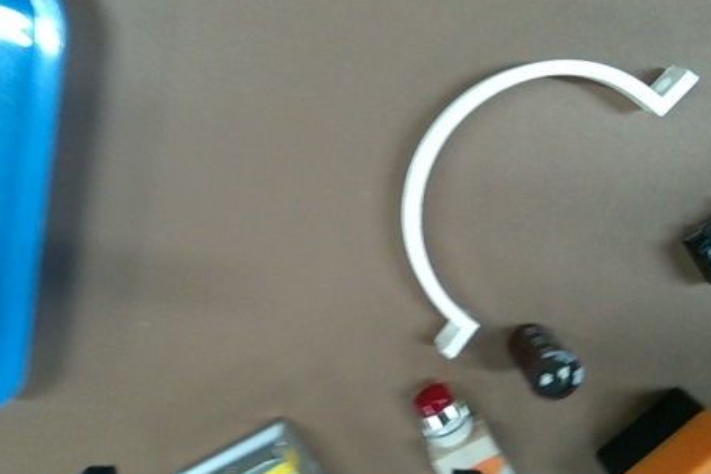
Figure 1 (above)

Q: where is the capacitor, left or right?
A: right
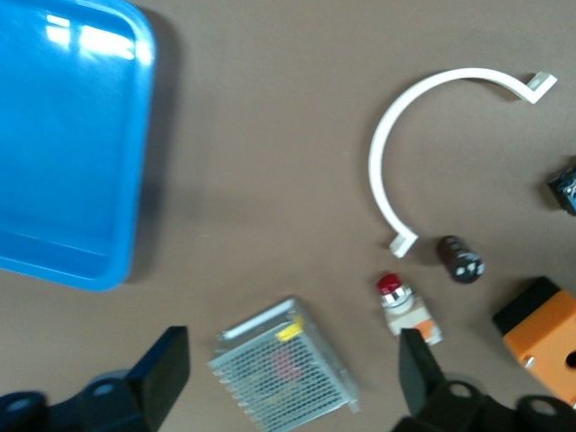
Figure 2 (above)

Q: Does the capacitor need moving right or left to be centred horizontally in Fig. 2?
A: left
